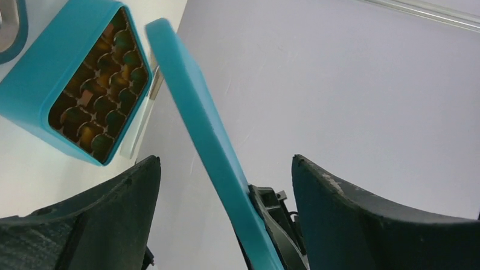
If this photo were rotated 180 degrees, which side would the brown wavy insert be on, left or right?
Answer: right
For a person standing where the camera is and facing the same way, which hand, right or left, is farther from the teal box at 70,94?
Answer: right
